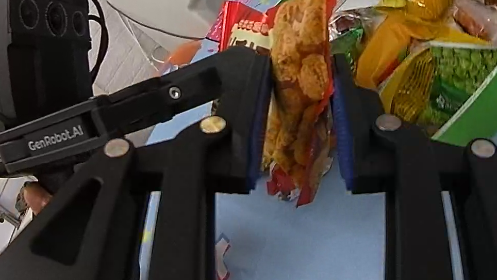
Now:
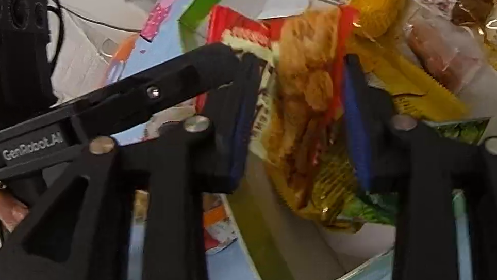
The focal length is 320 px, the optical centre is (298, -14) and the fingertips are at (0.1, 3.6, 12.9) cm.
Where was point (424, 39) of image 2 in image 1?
[466, 14]
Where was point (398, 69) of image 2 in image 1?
[449, 33]
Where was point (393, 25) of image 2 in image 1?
[445, 8]
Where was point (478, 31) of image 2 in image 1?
out of view
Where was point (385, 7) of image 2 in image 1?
out of view
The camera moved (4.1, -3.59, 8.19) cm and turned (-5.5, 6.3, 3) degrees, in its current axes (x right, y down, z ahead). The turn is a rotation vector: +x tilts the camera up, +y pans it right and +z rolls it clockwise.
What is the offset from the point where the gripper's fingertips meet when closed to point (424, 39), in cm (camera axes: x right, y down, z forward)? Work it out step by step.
In image 1: (466, 14)
Lens distortion: noticeable, but triangulation still works here
With the camera's turn undone = (466, 14) rotated by (5.5, -6.3, -3) degrees = (423, -25)
Shift in y = -25 - 39 = -64 px
Pixels from centre = -25 - (-14) = -11 px
Depth = (focal length * move down - pixels from centre * move ahead) / shift = (320 * (-3.59) - (-11) * 8.19) / (-64) = (-1148.8 - (-90.09)) / (-64) = -1058.71 / (-64) = 16.5 cm
Right of the camera: about 7.0 cm
Down from the camera: about 2.9 cm
Offset = (right, down, depth) - fingertips = (7.0, 2.9, 16.5) - (0.1, 3.6, 12.9) = (6.9, -0.7, 3.6) cm
Between the fingers? no
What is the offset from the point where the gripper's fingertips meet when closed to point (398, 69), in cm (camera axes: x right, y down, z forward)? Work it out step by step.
In image 1: (449, 33)
Lens distortion: noticeable, but triangulation still works here
With the camera's turn undone = (449, 33) rotated by (5.5, -6.3, -3) degrees = (408, -6)
Shift in y = -6 - 69 = -75 px
Pixels from centre = -6 - (-14) = 8 px
Depth = (focal length * move down - pixels from centre * move ahead) / shift = (320 * (-3.59) - 8 * 8.19) / (-75) = (-1148.8 - 65.52) / (-75) = -1214.32 / (-75) = 16.2 cm
Right of the camera: about 5.4 cm
Down from the camera: about 4.5 cm
Offset = (right, down, depth) - fingertips = (5.4, 4.5, 16.2) - (0.1, 3.6, 12.9) = (5.3, 0.9, 3.3) cm
Between the fingers? no
